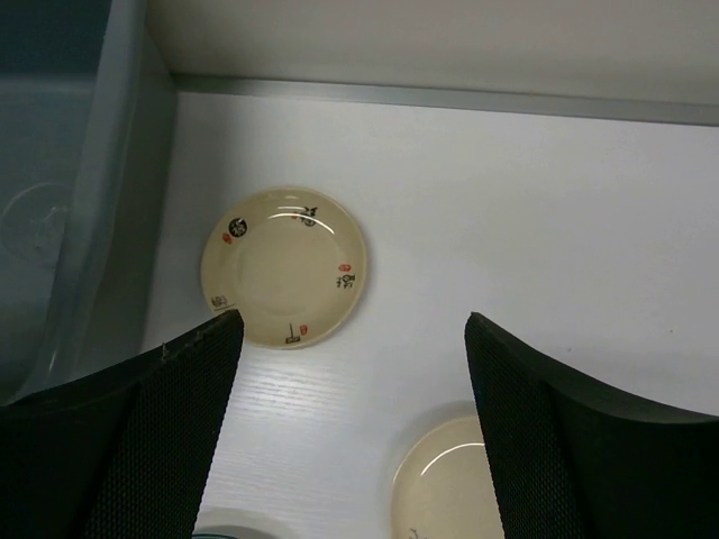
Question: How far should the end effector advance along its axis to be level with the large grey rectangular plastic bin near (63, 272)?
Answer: Roughly 9 centimetres

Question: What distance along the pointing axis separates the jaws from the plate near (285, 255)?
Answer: Roughly 19 centimetres

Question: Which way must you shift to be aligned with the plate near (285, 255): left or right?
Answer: Left

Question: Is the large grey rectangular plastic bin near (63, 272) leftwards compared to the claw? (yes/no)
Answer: Yes

